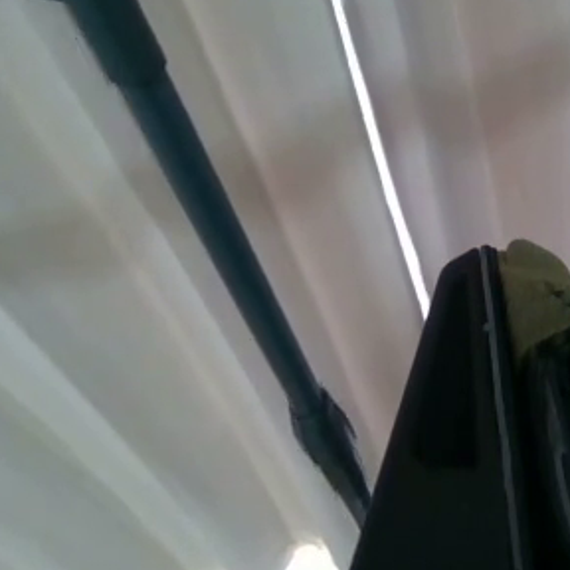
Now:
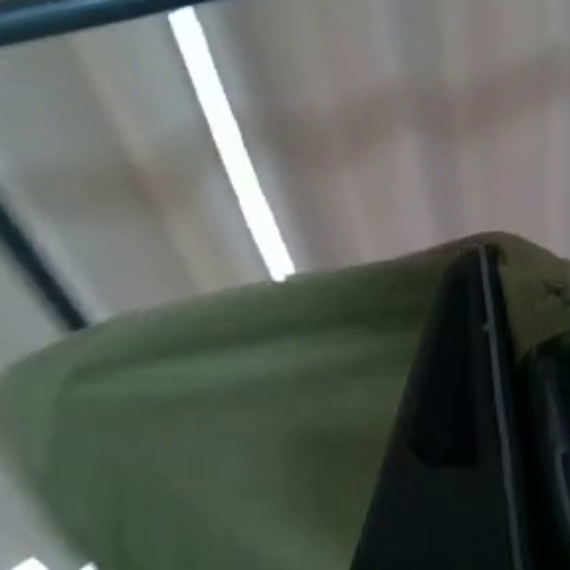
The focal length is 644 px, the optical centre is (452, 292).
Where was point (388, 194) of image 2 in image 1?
[541, 173]
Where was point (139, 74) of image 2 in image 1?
[271, 35]
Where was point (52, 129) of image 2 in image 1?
hidden
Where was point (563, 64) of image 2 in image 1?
out of view
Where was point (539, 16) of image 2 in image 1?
out of view
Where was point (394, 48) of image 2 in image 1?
out of view
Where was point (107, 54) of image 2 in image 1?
[233, 13]
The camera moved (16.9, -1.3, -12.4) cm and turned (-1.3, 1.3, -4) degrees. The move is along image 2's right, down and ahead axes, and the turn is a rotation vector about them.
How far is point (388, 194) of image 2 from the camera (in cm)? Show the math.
In image 1: (541, 173)
Lens distortion: small
Corrected for the turn = (541, 173) rotated by (1.3, -1.3, 4) degrees = (535, 164)
Shift in x = 535 - 388 = 147 px
Pixels from centre = 535 - 452 = 83 px
Depth = (focal length * move right - pixels from centre * move ahead) / shift = (644 * 16.9 - 83 * (-12.4)) / 147 = (10883.6 - (-1029.2)) / 147 = 11912.8 / 147 = 81.0 cm
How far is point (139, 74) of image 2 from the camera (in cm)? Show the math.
In image 1: (271, 35)
Lens distortion: small
Corrected for the turn = (271, 35) rotated by (1.3, -1.3, 4) degrees = (273, 3)
Shift in x = 273 - 139 = 134 px
Pixels from centre = 273 - 452 = -179 px
Depth = (focal length * move right - pixels from centre * move ahead) / shift = (644 * 16.9 - (-179) * (-12.4)) / 134 = (10883.6 - 2219.6) / 134 = 8664 / 134 = 64.7 cm
